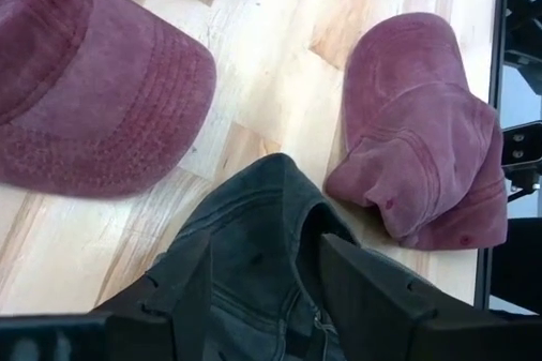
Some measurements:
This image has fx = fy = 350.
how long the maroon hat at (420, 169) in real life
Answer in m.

0.210 meters or so.

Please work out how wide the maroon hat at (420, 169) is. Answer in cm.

Probably around 12.1 centimeters.

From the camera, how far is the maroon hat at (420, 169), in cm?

22.6 centimeters or so.

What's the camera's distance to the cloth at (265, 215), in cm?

22.1 centimeters, roughly.

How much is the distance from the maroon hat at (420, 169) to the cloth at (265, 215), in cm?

Estimated: 10.7 centimeters.

